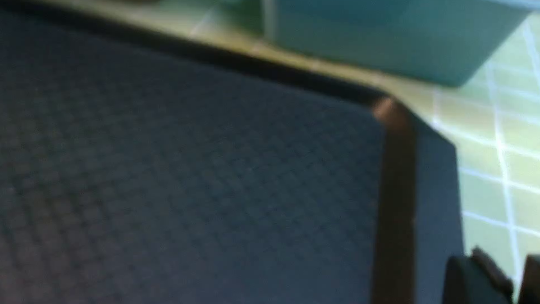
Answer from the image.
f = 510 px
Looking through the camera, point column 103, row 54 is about 33cm away.
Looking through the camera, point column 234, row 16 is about 39cm away.
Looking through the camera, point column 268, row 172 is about 27cm away.
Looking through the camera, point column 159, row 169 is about 26cm away.
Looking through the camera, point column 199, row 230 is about 23cm away.
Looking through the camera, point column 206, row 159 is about 27cm away.
